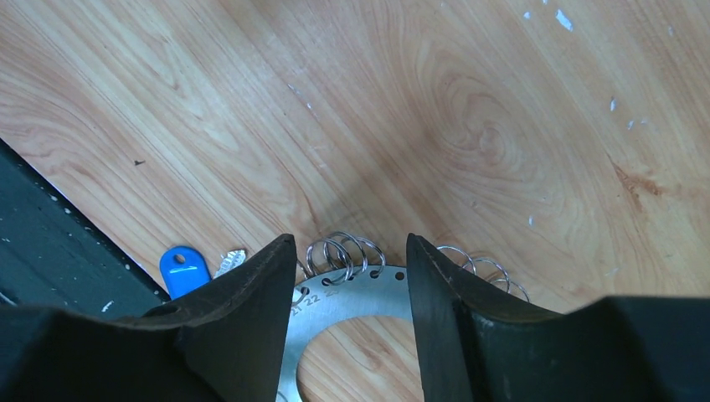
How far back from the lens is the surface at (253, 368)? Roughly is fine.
Close to 9 cm.
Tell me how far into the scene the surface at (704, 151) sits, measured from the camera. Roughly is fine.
14 cm from the camera.
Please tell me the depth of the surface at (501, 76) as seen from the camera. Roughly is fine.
Depth: 14 cm.
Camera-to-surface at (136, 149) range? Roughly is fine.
Close to 16 cm.
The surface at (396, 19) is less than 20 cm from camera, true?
yes
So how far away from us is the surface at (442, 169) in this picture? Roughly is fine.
The surface at (442, 169) sits about 15 cm away.
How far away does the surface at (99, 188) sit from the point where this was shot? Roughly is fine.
The camera is 17 cm from the surface at (99, 188).
